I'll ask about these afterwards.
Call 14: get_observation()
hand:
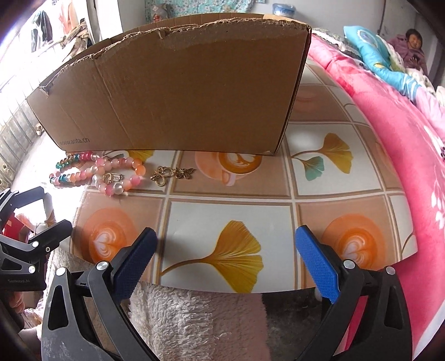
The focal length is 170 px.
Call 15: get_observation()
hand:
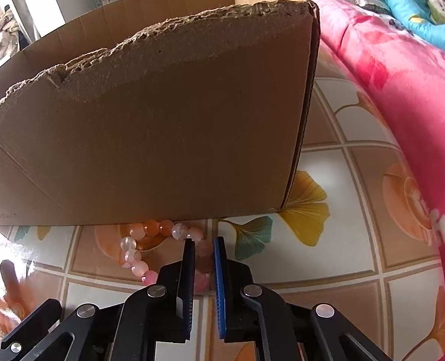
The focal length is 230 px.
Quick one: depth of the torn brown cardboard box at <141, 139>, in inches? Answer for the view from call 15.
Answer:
~3.5 in
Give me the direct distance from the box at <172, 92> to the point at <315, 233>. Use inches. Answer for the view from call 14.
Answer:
~5.6 in
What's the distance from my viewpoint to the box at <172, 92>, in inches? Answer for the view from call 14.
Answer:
~3.8 in
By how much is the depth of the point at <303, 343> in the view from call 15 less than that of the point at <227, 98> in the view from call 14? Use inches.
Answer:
1.5 in
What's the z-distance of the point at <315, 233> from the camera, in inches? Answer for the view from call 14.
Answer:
~4.4 in
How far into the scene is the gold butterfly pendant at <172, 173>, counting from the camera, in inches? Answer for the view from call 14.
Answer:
~5.5 in
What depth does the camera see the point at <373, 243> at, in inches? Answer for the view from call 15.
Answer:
~4.4 in
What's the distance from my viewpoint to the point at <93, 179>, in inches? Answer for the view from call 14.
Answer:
~5.3 in
